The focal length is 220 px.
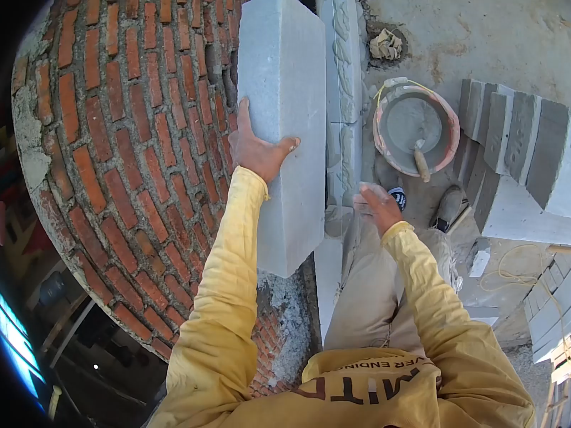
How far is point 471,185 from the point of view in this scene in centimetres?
51.5

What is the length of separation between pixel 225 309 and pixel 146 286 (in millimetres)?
436

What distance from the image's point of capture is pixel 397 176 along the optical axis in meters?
0.787

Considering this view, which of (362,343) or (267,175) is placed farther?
(362,343)

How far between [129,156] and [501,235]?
3.480ft

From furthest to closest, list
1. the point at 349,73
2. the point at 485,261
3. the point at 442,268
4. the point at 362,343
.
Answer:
the point at 485,261 → the point at 349,73 → the point at 442,268 → the point at 362,343

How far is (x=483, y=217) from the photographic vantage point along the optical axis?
0.436 metres

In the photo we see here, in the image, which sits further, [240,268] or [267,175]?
[267,175]

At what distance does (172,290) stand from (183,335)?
0.469 m

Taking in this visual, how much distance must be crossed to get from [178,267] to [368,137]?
2.817ft

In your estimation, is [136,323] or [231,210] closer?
[231,210]

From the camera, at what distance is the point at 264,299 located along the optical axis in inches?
47.69

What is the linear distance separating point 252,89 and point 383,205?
0.328 meters

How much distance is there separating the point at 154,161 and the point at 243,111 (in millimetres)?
352

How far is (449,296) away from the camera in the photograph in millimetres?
274

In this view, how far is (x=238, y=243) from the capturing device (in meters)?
0.312

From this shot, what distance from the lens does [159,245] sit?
23.08 inches

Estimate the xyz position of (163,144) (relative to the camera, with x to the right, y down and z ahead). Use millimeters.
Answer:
(-364, -198, 551)

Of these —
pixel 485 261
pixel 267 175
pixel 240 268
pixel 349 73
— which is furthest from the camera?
pixel 485 261

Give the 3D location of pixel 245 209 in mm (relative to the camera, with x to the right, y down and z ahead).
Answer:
(-58, -7, 319)

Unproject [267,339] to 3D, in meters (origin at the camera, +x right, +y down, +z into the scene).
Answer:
(-0.146, 0.843, 1.311)

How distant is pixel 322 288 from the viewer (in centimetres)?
81.2

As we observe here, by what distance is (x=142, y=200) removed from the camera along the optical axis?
516mm
